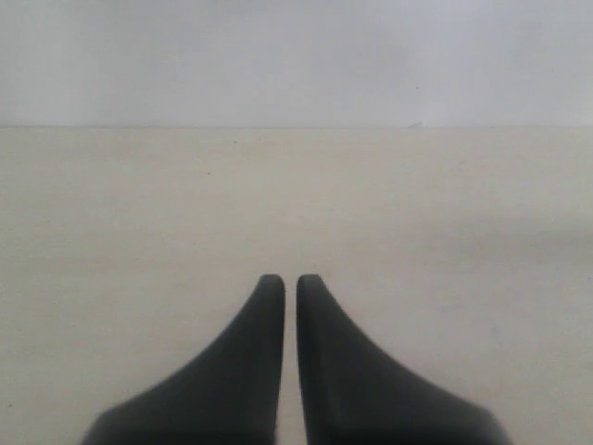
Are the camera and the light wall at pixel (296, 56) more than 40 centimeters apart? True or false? True
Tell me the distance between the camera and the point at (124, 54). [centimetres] Maybe 53.6 centimeters.
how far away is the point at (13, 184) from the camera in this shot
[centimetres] The depth is 46.2 centimeters.
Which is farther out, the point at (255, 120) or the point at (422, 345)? It would be the point at (255, 120).
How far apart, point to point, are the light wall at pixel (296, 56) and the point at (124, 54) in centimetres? Approximately 20.5 centimeters.
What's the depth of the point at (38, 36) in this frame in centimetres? The point at (38, 36) sits about 50.8 centimeters away.
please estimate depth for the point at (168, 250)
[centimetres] 40.2 centimeters from the camera.
